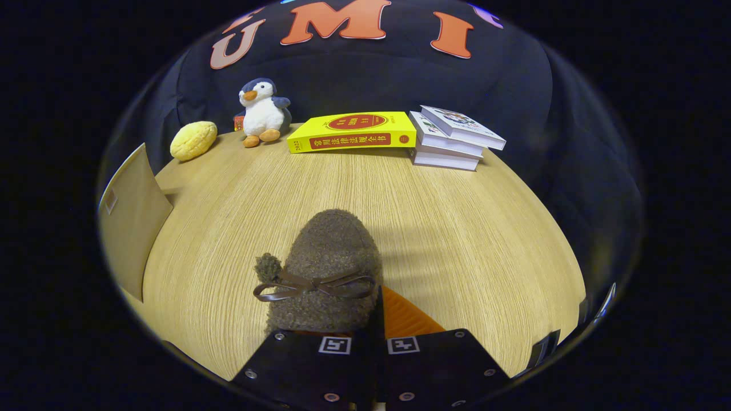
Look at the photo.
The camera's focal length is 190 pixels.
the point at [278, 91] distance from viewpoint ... 48 cm
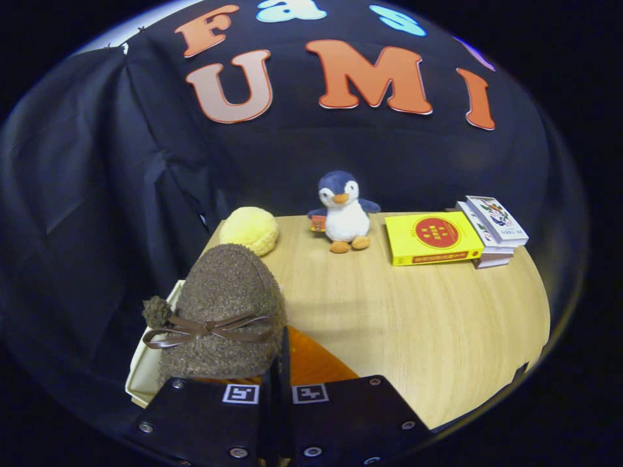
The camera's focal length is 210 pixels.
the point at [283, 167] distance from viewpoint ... 73 cm
